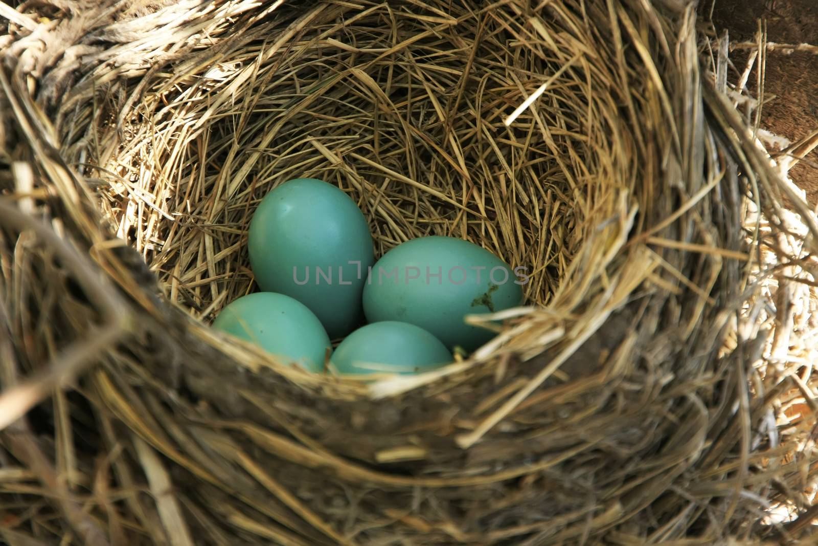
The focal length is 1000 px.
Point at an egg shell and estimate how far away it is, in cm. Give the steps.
Pixel: (444, 289)
Endpoints: (366, 284), (522, 292)
Span in pixels = √((522 - 366)² + (292 - 284)²) = 156 px
Actual span ≈ 2.8 cm
Distance from the camera = focal length × actual span / span in pixels = 1000 × 2.8 / 156 = 17.9 cm
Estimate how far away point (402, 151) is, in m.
0.207
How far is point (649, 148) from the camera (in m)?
0.154
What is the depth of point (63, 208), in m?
0.145
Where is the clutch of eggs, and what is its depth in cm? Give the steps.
Pixel: (360, 286)
Endpoints: (252, 267), (517, 304)
Span in pixels = √((517 - 252)² + (304 - 267)²) = 268 px
Actual span ≈ 4.8 cm
Distance from the camera = focal length × actual span / span in pixels = 1000 × 4.8 / 268 = 17.9 cm
